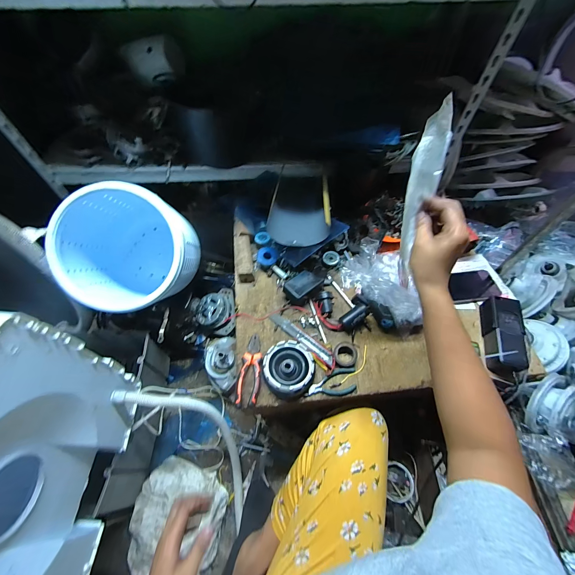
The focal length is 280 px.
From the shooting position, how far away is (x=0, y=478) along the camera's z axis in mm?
351

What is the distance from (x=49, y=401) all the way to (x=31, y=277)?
53.6 centimetres

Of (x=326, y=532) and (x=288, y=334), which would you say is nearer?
(x=326, y=532)

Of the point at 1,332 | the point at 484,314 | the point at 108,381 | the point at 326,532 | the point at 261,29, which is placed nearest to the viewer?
the point at 1,332

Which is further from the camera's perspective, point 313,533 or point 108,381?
point 108,381

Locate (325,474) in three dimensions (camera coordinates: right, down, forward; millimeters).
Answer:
(72, 353, 521)

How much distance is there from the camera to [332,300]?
2.182 feet

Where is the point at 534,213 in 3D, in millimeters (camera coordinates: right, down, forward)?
(821, -245, 922)

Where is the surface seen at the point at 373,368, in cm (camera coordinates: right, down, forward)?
(18.3, 17.3, 59.1)

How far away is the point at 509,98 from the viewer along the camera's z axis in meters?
0.754

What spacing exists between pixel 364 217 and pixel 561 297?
561 mm

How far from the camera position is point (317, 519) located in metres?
0.483

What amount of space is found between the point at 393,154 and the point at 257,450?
86.5 cm

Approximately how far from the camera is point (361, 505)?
1.585 feet

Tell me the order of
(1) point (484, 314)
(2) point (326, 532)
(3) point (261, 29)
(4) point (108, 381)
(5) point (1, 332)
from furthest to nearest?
(3) point (261, 29)
(1) point (484, 314)
(4) point (108, 381)
(2) point (326, 532)
(5) point (1, 332)

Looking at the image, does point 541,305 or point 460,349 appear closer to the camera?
point 460,349

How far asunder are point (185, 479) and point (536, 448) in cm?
80.5

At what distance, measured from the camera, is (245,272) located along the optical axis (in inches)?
26.77

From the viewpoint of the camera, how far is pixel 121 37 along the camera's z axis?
76.5 cm

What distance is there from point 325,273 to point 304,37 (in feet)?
2.115

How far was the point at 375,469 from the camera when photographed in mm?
518

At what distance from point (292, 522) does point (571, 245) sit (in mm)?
1023

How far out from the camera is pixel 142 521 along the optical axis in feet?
2.134
